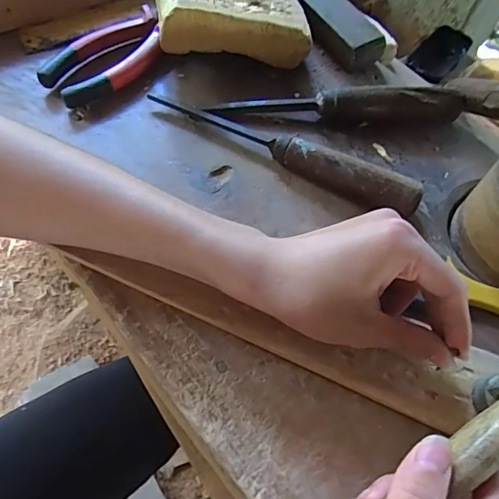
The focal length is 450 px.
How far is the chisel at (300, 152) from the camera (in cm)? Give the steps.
Edges: (147, 97), (421, 195)
Actual size ≈ 23.9 cm
Size in the image = √((421 − 147)² + (195 − 97)²) = 291 px
Distance = focal length × actual size ÷ size in the image = 450 × 23.9 ÷ 291 = 37.0 cm
